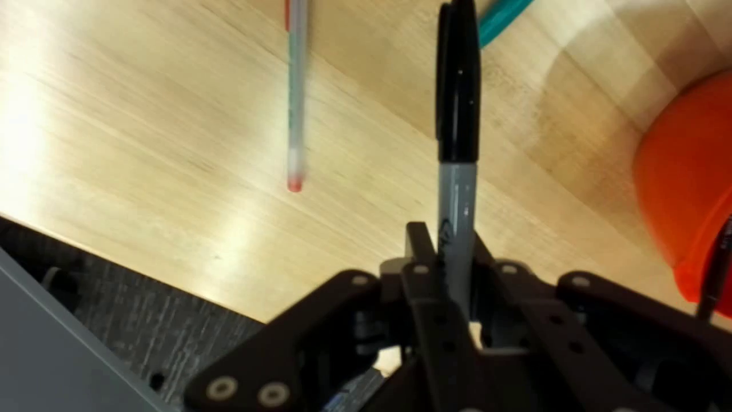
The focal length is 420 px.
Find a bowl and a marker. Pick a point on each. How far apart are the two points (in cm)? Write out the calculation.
Bowl: pixel (680, 165), depth: about 21.0 cm
Marker: pixel (459, 97), depth: about 13.1 cm
Difference in the image plane: about 12.8 cm
Depth difference = 21.0 - 13.1 = 7.9 cm
Total distance = sqrt(difference in the image plane^2 + depth difference^2) = sqrt(12.8^2 + 7.9^2) = 15.0 cm
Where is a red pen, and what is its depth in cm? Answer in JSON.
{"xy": [296, 108], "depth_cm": 22.0}
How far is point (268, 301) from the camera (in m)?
0.306
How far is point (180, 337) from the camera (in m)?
1.795
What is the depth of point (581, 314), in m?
0.113
